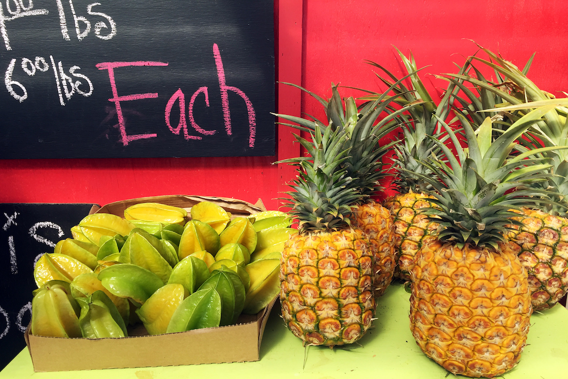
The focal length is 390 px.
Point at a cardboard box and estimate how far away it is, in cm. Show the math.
Location: (163, 344)
Opposite edges: (36, 371), (274, 299)
Size in pixels = √((274 − 36)² + (371 − 299)²) = 249 px
Real size ≈ 31.3 cm
Distance = focal length × real size ÷ size in pixels = 390 × 31.3 ÷ 249 = 49.0 cm
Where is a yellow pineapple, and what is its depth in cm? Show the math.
Location: (411, 160)
Opposite edges: (406, 279), (411, 54)
Size in pixels = √((411 − 406)² + (279 − 54)²) = 225 px
Real size ≈ 37.5 cm
Distance = focal length × real size ÷ size in pixels = 390 × 37.5 ÷ 225 = 65.0 cm
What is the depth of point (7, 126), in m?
0.79
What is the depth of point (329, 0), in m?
0.74
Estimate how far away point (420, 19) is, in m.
0.75
